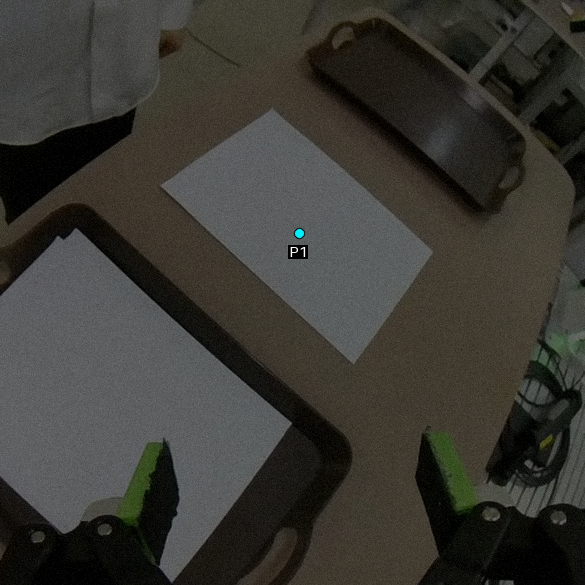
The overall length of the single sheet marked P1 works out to 29.6 cm.
